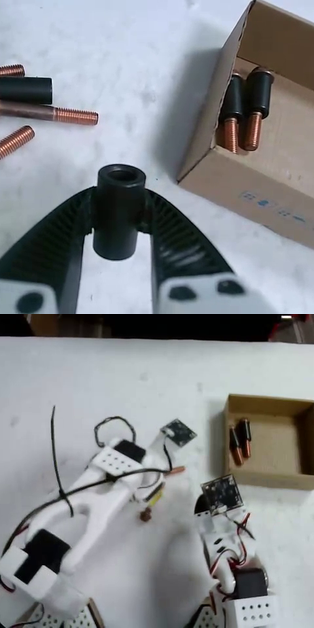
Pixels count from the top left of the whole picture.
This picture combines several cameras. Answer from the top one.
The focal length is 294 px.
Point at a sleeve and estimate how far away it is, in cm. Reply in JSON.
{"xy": [120, 209], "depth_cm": 11.8}
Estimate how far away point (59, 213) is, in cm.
11.3
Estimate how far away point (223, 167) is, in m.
0.154
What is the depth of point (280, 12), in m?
0.213
